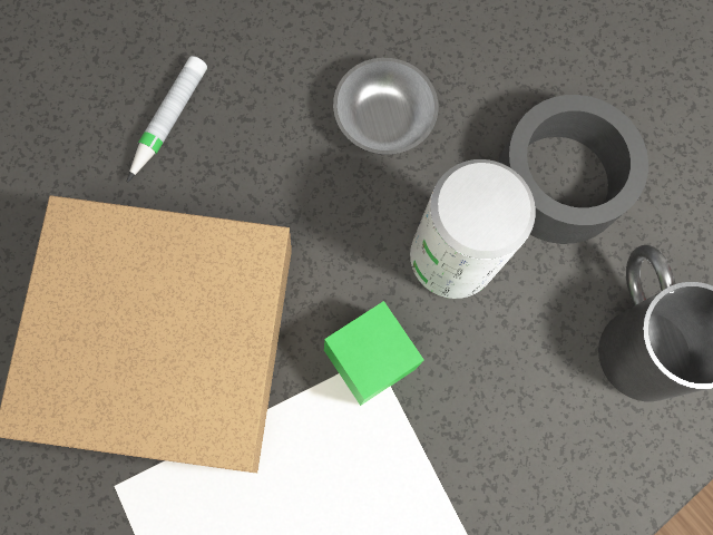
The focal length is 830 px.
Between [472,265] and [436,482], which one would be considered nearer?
[472,265]

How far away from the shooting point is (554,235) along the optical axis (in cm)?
62.7

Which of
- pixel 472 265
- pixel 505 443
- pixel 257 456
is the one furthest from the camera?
pixel 505 443

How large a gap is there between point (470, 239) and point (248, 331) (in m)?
0.159

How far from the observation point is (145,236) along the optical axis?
564mm

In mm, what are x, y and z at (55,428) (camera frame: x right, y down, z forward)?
(-195, 104, 529)

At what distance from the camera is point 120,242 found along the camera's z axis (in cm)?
56.2

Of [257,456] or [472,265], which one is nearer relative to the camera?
[472,265]

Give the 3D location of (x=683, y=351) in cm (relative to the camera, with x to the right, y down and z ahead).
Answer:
(24.3, 6.2, 62.3)

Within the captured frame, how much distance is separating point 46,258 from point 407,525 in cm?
31.2

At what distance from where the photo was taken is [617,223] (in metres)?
0.650

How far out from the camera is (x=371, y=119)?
0.657 meters

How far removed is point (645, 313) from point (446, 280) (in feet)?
0.432

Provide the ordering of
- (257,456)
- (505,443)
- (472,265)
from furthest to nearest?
1. (505,443)
2. (257,456)
3. (472,265)

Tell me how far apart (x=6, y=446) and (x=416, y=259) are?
1.062 feet

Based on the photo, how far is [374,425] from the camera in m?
0.601

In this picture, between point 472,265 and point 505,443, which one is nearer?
point 472,265

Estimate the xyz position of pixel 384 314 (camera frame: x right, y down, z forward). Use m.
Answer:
(0.020, 0.033, 0.572)

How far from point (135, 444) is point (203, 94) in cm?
28.6

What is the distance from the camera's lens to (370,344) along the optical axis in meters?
0.566

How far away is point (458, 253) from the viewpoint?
517 mm

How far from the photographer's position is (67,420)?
1.740 ft

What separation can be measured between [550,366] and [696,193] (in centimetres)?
18.5
